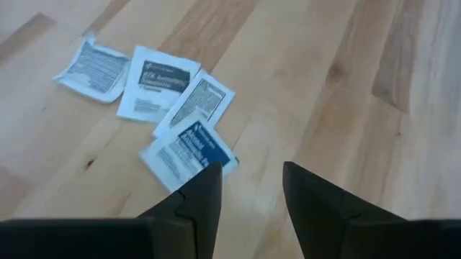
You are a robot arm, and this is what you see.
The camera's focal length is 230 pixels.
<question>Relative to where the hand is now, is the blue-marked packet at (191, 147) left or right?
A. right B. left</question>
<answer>B.</answer>
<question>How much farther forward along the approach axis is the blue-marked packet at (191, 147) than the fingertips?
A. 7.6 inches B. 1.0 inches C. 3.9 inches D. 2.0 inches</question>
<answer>D.</answer>
